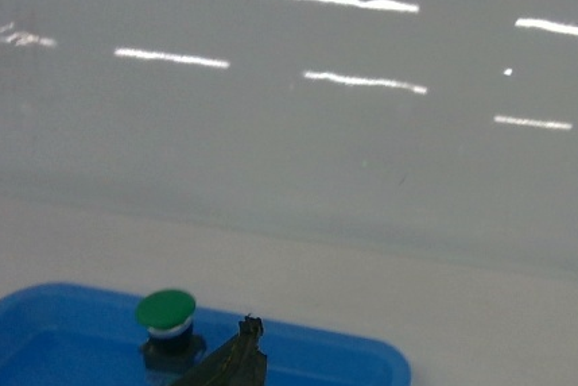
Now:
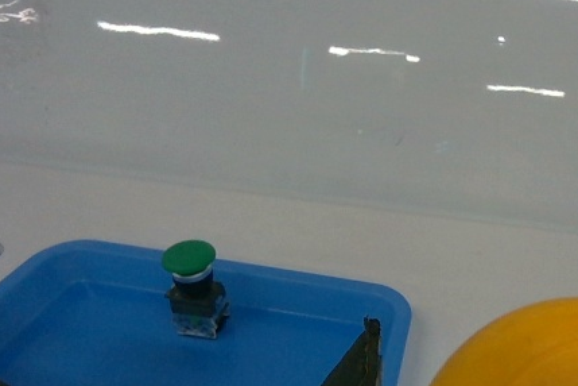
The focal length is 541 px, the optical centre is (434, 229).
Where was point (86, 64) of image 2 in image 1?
[79, 92]
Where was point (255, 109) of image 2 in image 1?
[252, 143]
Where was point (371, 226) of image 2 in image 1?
[370, 269]
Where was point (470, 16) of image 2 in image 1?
[481, 51]
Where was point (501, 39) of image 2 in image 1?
[511, 73]
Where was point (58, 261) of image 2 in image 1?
[27, 305]
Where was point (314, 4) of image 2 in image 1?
[317, 35]
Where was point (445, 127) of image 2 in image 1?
[451, 166]
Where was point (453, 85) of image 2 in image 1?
[461, 122]
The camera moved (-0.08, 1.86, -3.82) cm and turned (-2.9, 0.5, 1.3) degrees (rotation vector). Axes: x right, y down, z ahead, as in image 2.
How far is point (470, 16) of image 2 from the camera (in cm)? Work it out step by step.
In image 1: (481, 51)
Lens distortion: small
Corrected for the turn = (481, 51) rotated by (2.9, -0.5, -1.3) degrees = (473, 19)
Parallax in x = 473 − 470 = 3 px, too small to triangulate
Depth by eye ≈ 58.4 cm
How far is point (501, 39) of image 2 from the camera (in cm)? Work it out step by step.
In image 1: (511, 73)
Lens distortion: small
Corrected for the turn = (511, 73) rotated by (2.9, -0.5, -1.3) degrees = (503, 41)
Parallax in x = 503 − 501 = 2 px, too small to triangulate
Depth by eye ≈ 58.9 cm
